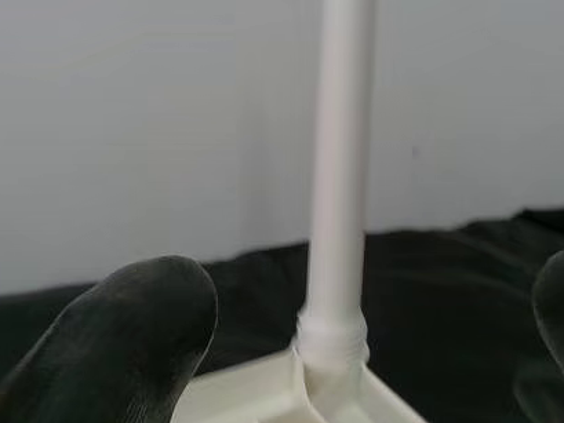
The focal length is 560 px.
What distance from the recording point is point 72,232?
50.6 centimetres

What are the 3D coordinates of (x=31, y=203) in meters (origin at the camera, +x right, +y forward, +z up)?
(-0.210, 0.489, 0.006)

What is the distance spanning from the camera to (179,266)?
8.9 cm

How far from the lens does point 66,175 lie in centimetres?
49.5

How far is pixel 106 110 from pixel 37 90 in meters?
0.054

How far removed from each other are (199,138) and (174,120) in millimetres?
27

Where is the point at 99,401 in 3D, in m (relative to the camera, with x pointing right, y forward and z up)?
(-0.020, 0.063, -0.021)

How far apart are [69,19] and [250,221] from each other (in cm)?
23.1

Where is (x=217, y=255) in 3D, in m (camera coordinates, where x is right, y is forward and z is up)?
(-0.063, 0.558, -0.044)

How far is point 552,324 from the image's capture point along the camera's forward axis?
89 mm

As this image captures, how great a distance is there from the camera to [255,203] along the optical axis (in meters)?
0.557

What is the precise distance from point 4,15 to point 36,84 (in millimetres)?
53

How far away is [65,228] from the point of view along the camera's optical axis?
0.503 meters

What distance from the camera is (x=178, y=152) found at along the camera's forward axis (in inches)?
20.64

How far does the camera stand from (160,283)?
3.26 inches

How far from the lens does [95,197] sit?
50.8cm
